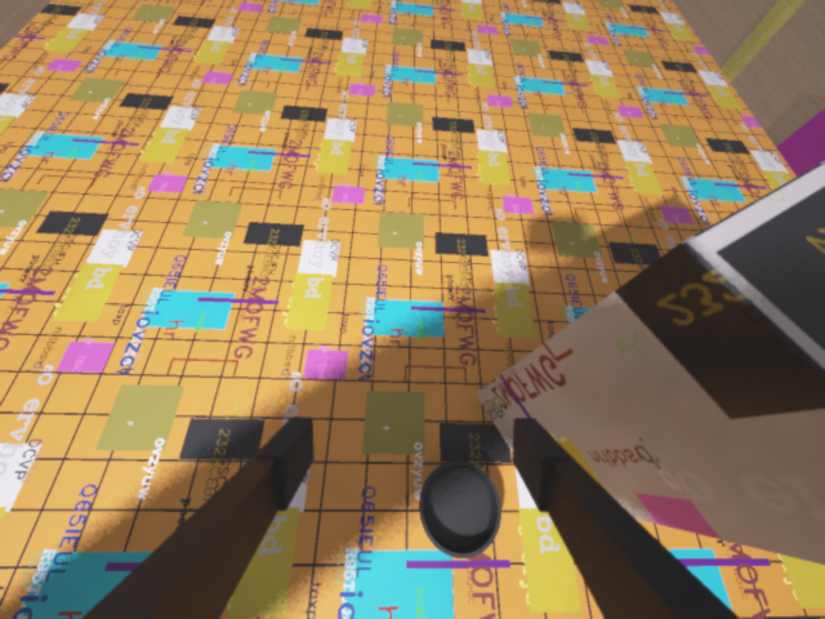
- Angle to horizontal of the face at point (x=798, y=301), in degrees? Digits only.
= 0
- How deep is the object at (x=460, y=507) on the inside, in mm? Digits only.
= 11
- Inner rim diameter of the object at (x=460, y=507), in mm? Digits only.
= 47
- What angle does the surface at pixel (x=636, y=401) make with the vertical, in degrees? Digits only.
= 0
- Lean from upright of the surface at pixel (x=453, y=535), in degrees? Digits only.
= 90
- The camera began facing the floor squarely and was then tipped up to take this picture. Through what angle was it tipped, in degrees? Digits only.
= 26
